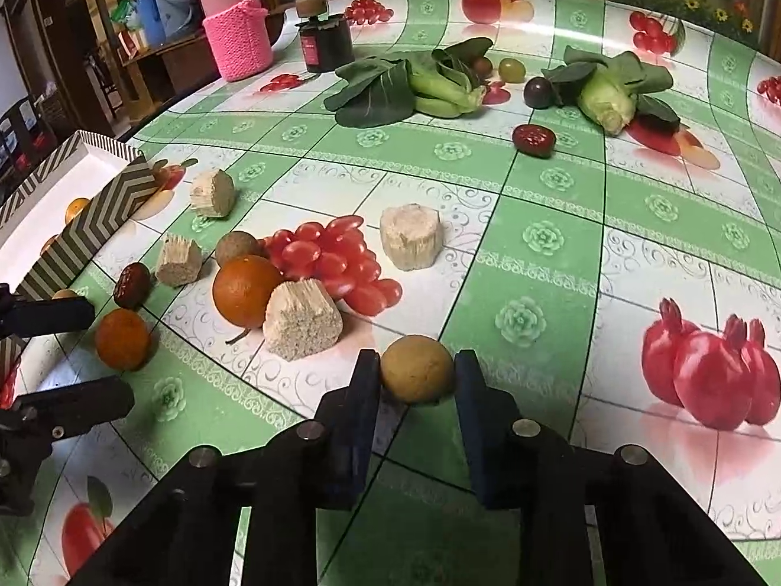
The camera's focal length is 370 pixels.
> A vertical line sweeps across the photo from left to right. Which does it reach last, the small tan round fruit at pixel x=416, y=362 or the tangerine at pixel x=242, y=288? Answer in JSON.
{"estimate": "the small tan round fruit"}
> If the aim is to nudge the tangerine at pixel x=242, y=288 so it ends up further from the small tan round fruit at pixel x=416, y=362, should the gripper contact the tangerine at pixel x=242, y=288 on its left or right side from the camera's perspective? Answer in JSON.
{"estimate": "right"}
